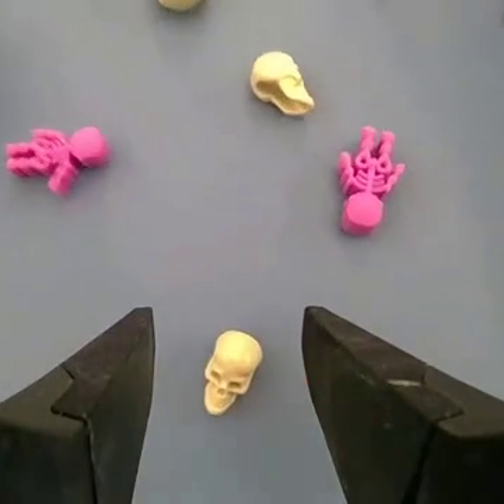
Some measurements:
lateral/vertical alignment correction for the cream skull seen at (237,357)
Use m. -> 0.004 metres to the right; 0.020 metres down.
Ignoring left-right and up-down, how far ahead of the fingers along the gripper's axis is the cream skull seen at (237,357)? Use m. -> 0.019 metres.
